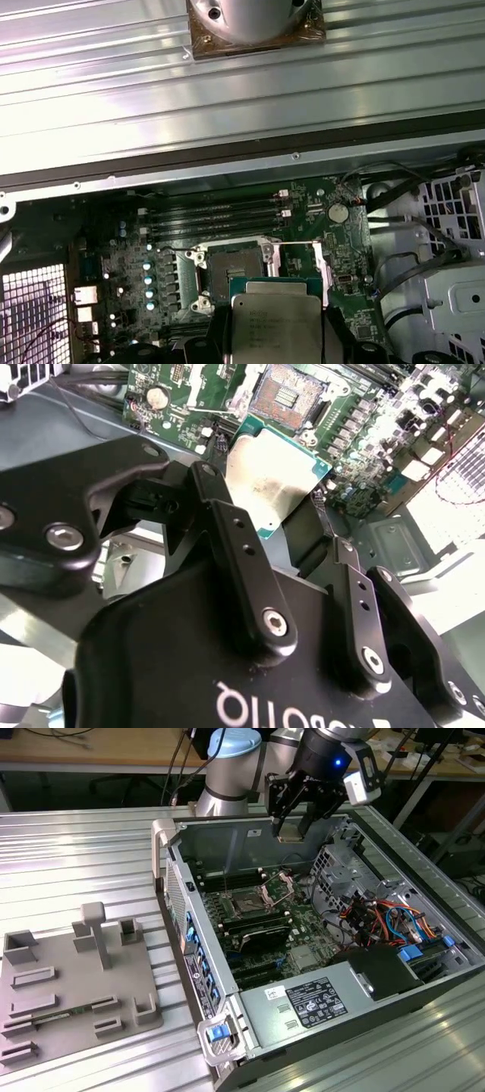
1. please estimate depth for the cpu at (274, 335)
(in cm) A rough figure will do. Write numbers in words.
fourteen centimetres
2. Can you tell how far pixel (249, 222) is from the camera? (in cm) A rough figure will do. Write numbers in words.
thirty-four centimetres
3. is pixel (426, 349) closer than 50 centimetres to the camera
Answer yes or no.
yes
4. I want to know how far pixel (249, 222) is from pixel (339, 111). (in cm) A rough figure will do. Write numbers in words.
seventeen centimetres
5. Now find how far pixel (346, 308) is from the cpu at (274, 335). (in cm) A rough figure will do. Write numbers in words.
twenty-one centimetres
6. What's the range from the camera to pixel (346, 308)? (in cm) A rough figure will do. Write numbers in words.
thirty-two centimetres
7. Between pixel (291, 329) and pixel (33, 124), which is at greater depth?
pixel (33, 124)
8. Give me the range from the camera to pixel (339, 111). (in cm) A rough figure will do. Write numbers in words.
thirty-seven centimetres
